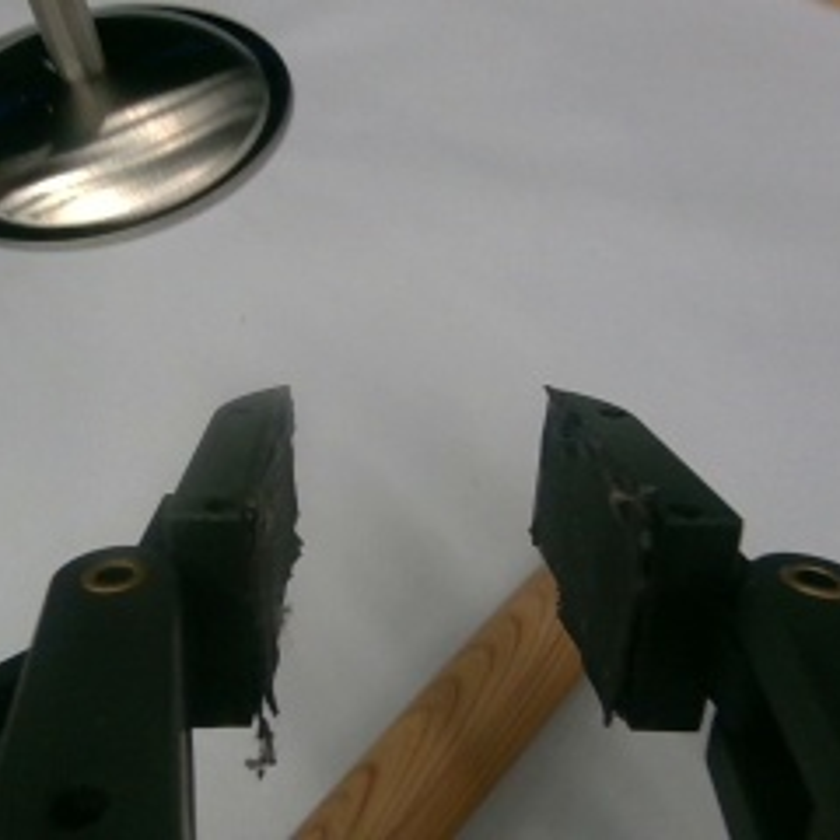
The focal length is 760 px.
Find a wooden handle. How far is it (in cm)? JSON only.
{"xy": [442, 736], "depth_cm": 13.9}
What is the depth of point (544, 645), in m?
0.150
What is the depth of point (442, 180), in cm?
25.7
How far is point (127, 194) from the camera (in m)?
0.255
